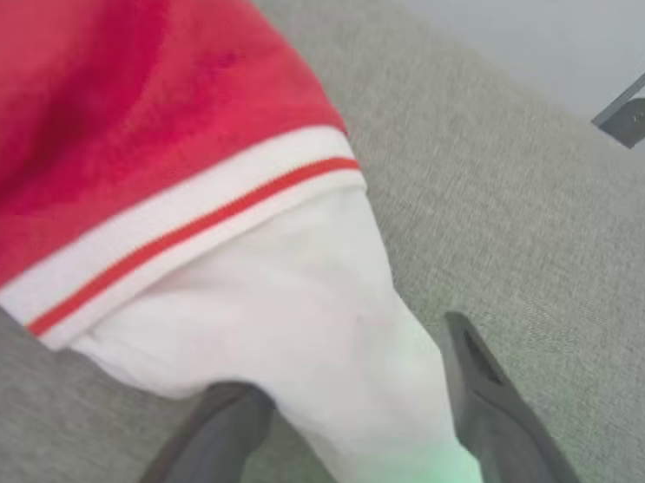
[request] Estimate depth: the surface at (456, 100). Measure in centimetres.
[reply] Approximately 18.6 cm.
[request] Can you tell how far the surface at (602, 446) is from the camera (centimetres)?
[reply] Estimated at 13.4 cm.
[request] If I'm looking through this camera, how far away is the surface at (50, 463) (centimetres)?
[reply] Depth: 10.6 cm.
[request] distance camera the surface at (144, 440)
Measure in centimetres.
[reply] The camera is 11.1 cm from the surface at (144, 440).
